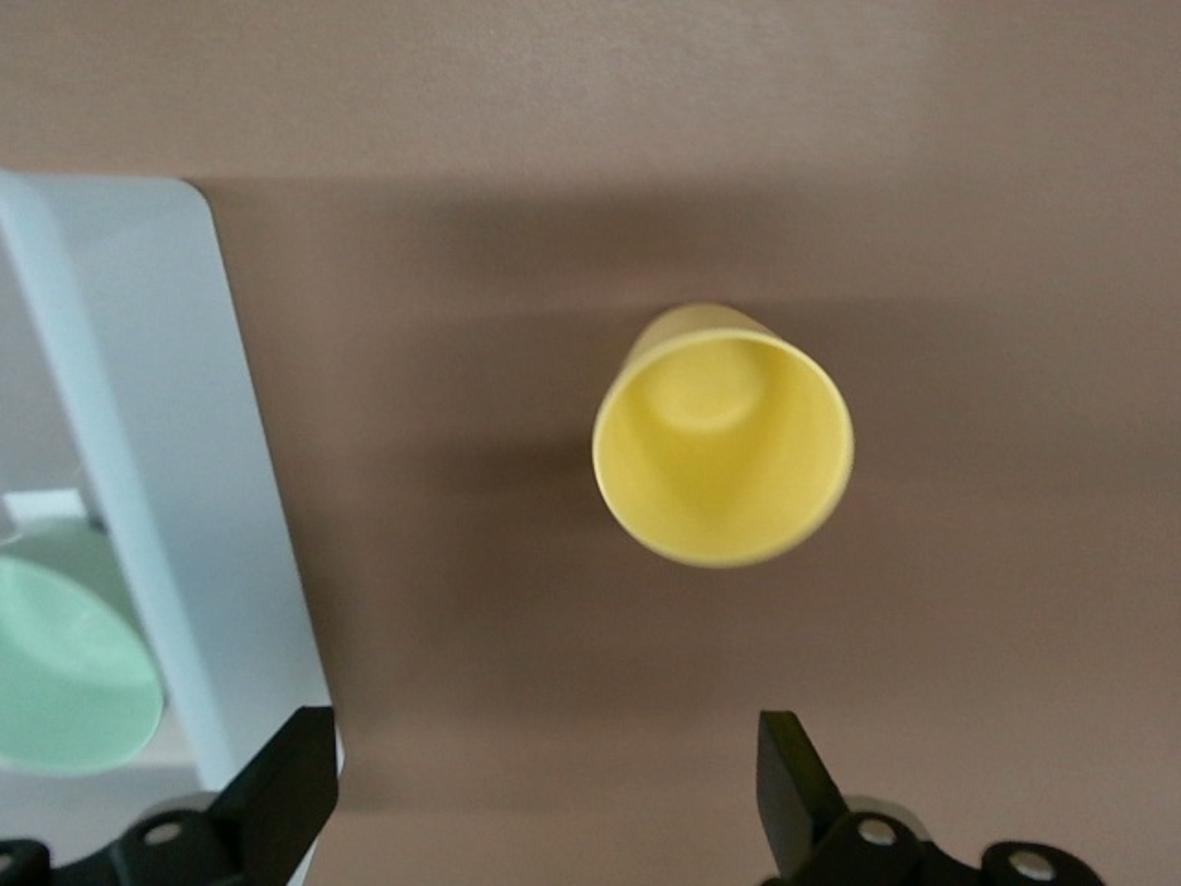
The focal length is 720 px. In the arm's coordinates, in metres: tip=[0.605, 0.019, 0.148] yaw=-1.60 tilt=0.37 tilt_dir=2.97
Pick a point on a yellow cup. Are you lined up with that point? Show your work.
Yellow cup: pixel (724, 432)
Spot straight below the gripper: (590, 440)
Error right in the image ≈ 0.055 m
Error up in the image ≈ 0.007 m
Image right, in the arm's axes = (cos(yaw), sin(yaw)) = (cos(-1.60), sin(-1.60)) = (-0.029, -1.000)
Image up, in the arm's axes = (-sin(yaw), cos(yaw)) = (1.000, -0.029)
Move = error right * image right + error up * image up = 0.055 * (-0.029, -1.000) + 0.007 * (1.000, -0.029) = (0.005, -0.055) m
New position = tip + move = (0.605, 0.019) + (0.005, -0.055) = (0.610, -0.036) m
Length of the move = sqrt(0.005^2 + (-0.055)^2) = 0.055 m
Lined up (within 0.02 m)? 0.055 >= 0.02, so no
